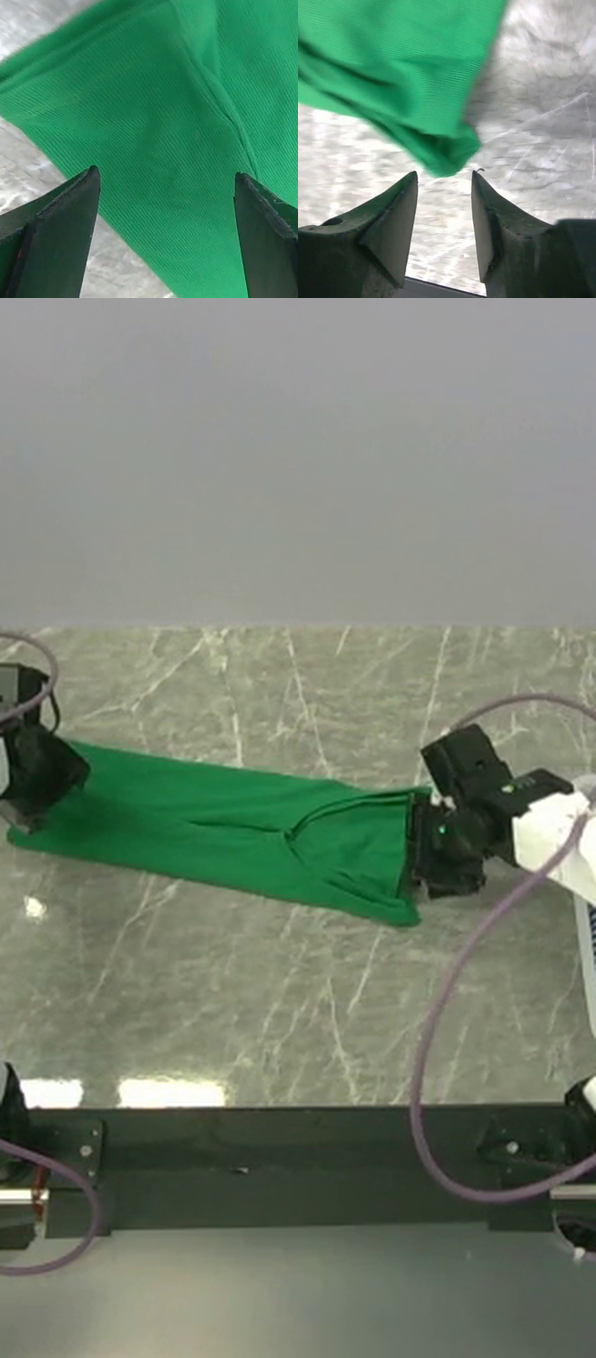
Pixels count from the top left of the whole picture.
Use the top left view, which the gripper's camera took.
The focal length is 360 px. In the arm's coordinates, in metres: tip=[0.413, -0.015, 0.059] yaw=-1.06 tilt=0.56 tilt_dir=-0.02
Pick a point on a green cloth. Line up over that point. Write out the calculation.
Green cloth: pixel (254, 106)
Spot straight below the gripper: (145, 138)
Gap right in the picture ~ 0.062 m
Gap up in the picture ~ 0.012 m
Picture right, in the arm's axes = (cos(yaw), sin(yaw)) = (cos(-1.06), sin(-1.06)) = (0.489, -0.872)
Picture up, in the arm's axes = (-sin(yaw), cos(yaw)) = (0.872, 0.489)
Move = gap right * picture right + gap up * picture up = 0.062 * (0.489, -0.872) + 0.012 * (0.872, 0.489) = (0.041, -0.048) m
New position = tip + move = (0.413, -0.015) + (0.041, -0.048) = (0.454, -0.063) m
Distance to move = sqrt(0.041**2 + (-0.048)**2) = 0.063 m
Lined up already (within 0.02 m)? 0.063 >= 0.02, so no
